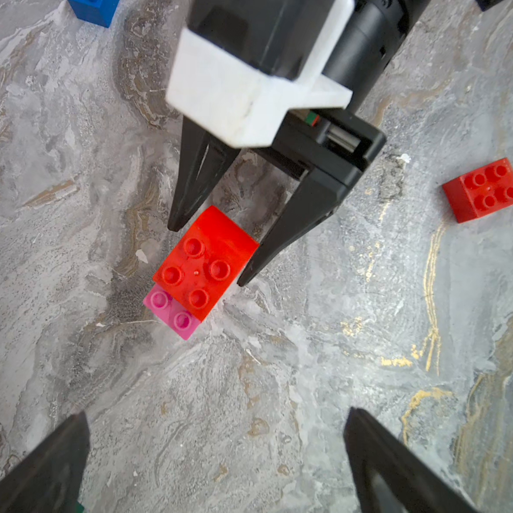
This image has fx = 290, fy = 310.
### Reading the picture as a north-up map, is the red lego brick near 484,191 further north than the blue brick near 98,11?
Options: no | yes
no

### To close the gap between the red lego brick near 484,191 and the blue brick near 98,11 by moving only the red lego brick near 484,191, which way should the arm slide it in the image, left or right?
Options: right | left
left

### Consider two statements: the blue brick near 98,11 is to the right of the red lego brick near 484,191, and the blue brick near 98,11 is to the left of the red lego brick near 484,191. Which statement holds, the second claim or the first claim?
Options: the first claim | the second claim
the second claim

